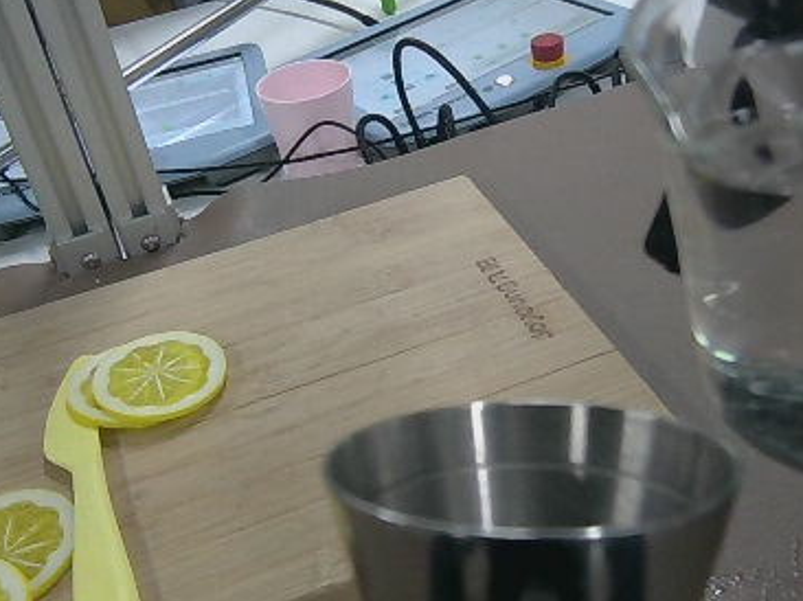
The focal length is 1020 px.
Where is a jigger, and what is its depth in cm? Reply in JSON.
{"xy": [534, 542], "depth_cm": 10.0}
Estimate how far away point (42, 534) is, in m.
0.38
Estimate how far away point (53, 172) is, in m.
0.53
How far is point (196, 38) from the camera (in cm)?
93.6
